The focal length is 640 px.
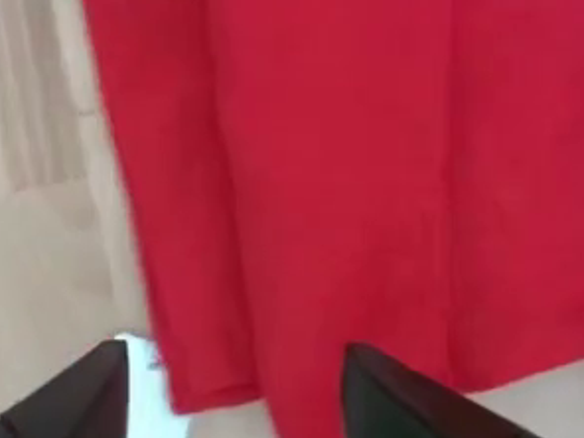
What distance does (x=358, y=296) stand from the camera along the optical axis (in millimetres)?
205

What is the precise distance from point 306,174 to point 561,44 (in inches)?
3.30

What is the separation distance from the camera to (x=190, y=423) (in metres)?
0.214

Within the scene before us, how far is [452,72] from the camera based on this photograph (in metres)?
0.206

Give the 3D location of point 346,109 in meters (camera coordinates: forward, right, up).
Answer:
(0.203, 0.015, 0.033)

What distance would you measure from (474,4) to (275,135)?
69 mm

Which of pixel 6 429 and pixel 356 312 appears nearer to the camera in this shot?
pixel 6 429

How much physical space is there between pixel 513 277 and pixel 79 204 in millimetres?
139

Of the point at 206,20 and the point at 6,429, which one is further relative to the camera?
the point at 206,20

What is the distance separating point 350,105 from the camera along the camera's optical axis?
7.98 inches

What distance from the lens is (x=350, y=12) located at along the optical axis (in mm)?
202

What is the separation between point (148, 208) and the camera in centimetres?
20.5

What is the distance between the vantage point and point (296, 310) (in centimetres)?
20.2

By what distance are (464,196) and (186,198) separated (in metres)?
0.086

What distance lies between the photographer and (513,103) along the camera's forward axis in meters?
0.208

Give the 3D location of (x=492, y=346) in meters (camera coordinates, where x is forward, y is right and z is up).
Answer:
(0.209, 0.061, -0.040)

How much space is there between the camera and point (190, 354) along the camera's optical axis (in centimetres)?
20.8

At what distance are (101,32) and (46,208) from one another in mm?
60

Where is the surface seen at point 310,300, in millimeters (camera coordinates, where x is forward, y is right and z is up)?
(202, 5, -26)

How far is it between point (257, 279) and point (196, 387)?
0.139 feet

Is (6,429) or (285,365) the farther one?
(285,365)
